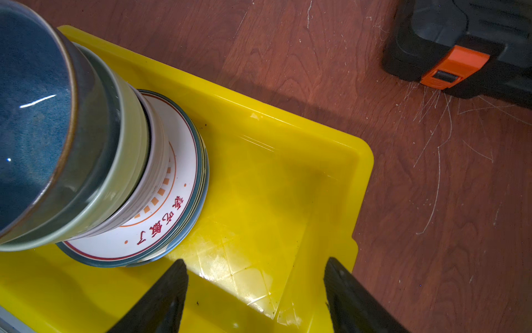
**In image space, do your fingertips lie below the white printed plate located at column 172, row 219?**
yes

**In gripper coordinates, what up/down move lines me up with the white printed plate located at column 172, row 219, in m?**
0.062 meters down

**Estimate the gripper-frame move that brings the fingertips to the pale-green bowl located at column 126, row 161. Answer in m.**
0.096 meters to the left; 0.024 meters up; 0.067 meters forward

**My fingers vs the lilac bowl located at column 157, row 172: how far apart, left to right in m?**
0.093 meters to the left

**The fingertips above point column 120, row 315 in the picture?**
yes

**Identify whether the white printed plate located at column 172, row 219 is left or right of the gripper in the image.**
left

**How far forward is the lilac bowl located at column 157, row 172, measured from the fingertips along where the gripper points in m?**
about 0.097 meters

